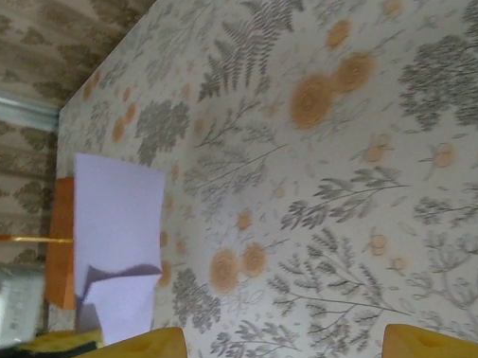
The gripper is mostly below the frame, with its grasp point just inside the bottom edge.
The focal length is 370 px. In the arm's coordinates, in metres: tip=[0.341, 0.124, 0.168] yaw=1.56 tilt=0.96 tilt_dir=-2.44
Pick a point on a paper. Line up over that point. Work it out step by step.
Paper: at (116, 232)
Where the gripper would land: (475, 310)
Error right in the picture ≈ -0.235 m
Error up in the picture ≈ 0.061 m
Picture right, in the arm's axes = (cos(yaw), sin(yaw)) = (cos(1.56), sin(1.56)) = (0.011, 1.000)
Picture up, in the arm's axes = (-sin(yaw), cos(yaw)) = (-1.000, 0.011)
Move = error right × picture right + error up × picture up = -0.235 × (0.011, 1.000) + 0.061 × (-1.000, 0.011) = (-0.064, -0.234) m
Goal = tip + move = (0.341, 0.124) + (-0.064, -0.234) = (0.277, -0.110) m
Length of the move = √((-0.064)² + (-0.234)²) = 0.243 m
Lined up to begin with (within 0.02 m)? 0.243 ≥ 0.02, so no
